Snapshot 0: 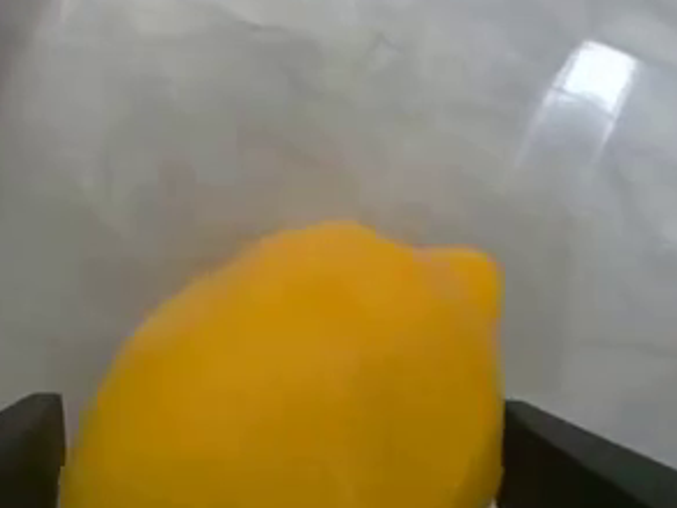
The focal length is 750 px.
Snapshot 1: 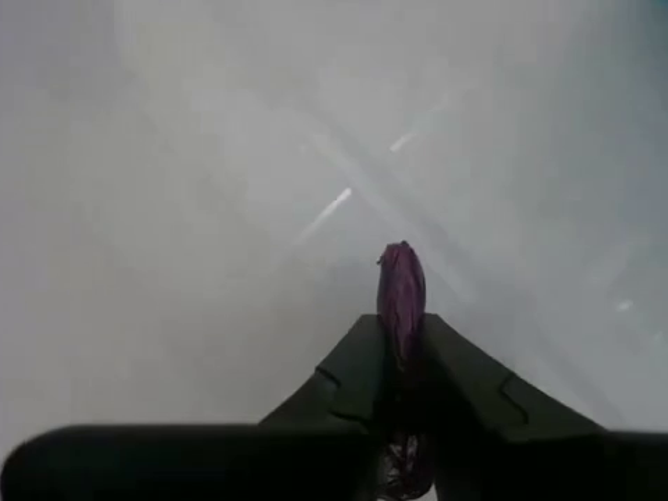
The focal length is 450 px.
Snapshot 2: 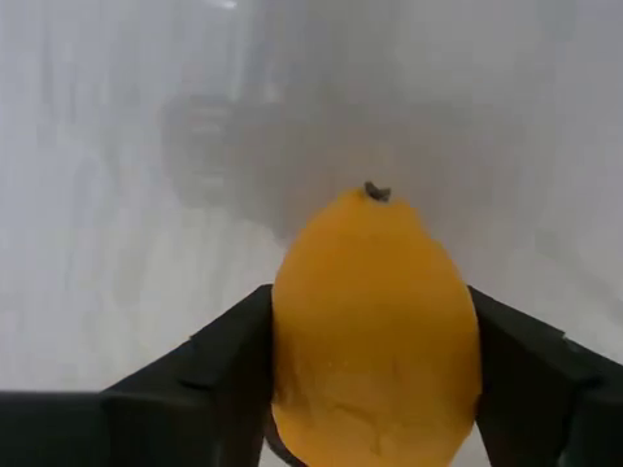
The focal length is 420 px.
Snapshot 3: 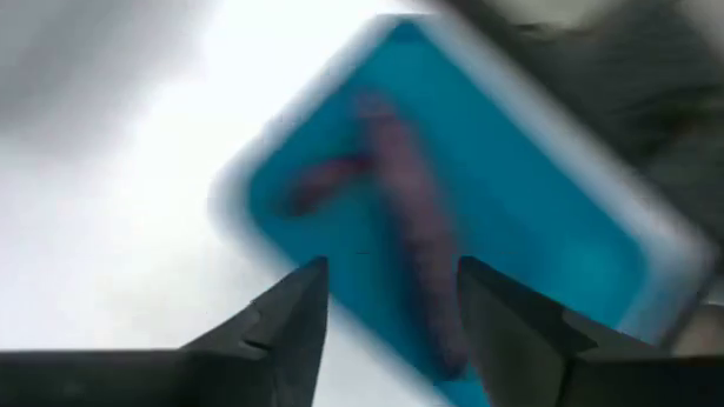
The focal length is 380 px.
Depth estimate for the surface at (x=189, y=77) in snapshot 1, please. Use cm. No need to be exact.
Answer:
Approximately 17cm.
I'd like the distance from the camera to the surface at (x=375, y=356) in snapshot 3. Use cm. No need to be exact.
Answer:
Maybe 23cm.
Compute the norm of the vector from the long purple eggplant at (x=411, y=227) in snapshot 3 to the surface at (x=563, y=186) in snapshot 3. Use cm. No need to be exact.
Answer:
About 11cm, straight-line.
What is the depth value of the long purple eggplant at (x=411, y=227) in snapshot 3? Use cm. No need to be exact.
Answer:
Looks like 23cm.
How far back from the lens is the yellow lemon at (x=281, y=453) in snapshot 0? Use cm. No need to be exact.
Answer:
It's roughly 9cm from the lens.
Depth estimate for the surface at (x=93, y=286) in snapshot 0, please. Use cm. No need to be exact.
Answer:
About 12cm.
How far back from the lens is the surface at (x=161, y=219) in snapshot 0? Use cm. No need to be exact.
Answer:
Roughly 12cm from the viewpoint.
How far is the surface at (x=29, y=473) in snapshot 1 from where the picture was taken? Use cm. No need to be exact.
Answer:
Roughly 4cm.
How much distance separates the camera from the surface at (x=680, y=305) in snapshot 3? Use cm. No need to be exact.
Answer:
Around 26cm.
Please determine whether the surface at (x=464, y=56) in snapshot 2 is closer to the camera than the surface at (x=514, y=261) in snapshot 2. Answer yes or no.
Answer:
yes
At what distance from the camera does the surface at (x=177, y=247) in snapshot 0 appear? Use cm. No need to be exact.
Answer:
About 12cm from the camera.
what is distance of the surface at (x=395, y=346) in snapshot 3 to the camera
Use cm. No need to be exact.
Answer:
The surface at (x=395, y=346) in snapshot 3 sits about 23cm away.
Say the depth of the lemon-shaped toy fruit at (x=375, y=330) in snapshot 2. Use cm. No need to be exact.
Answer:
About 8cm from the camera.
